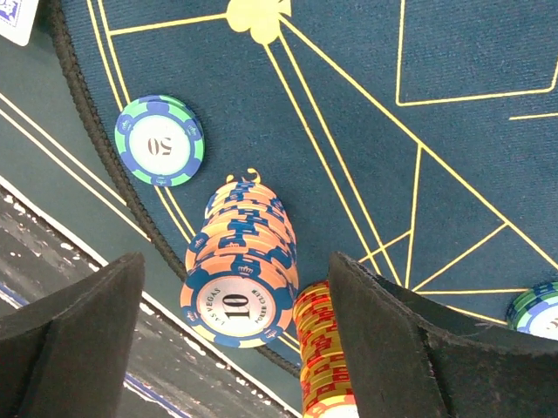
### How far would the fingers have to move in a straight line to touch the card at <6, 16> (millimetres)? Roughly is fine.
Around 136mm, I'd say.

